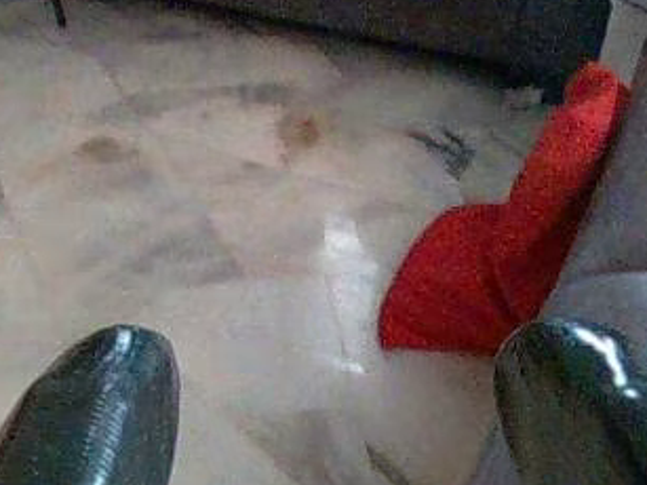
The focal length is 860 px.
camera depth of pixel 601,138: 1015mm
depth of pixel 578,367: 85mm
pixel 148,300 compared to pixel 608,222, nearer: pixel 608,222
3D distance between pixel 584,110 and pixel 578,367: 1012mm
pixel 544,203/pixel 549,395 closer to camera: pixel 549,395
